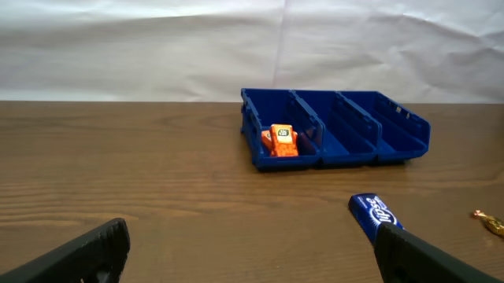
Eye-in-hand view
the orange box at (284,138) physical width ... 1.6 inches
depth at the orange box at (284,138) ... 16.1 inches
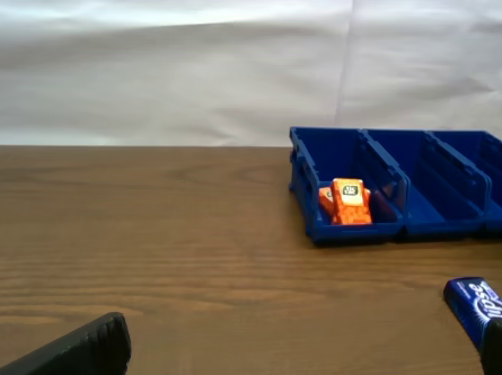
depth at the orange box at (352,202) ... 16.1 inches
